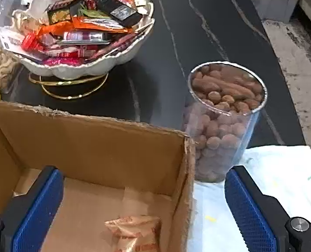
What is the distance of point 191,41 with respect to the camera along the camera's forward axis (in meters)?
0.604

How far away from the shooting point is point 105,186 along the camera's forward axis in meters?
0.365

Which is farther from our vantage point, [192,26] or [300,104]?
[300,104]

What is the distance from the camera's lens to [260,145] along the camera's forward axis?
1.410ft

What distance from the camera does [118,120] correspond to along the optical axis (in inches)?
9.96

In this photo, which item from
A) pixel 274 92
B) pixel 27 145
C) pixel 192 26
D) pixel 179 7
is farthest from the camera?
pixel 179 7

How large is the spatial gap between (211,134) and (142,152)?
0.294 feet

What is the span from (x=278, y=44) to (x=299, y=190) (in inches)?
46.69

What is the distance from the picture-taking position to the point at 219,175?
1.217 ft

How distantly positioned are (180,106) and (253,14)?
0.437 m

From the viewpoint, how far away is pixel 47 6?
0.508m

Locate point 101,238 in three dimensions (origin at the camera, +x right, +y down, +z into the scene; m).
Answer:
(-0.066, 0.145, 0.320)

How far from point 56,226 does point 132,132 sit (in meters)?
0.181

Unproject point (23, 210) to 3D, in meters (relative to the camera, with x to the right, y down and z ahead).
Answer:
(-0.048, 0.033, 0.089)

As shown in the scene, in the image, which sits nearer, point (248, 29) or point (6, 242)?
point (6, 242)

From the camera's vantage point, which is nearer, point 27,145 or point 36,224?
point 36,224

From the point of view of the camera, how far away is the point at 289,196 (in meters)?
0.361

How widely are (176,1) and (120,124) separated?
2.002ft

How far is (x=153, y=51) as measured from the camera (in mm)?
576

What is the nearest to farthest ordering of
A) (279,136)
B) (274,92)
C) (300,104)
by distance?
(279,136) < (274,92) < (300,104)

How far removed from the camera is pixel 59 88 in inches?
19.44

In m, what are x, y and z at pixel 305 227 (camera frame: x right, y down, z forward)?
(0.053, 0.037, 0.080)

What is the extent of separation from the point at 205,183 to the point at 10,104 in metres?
0.274
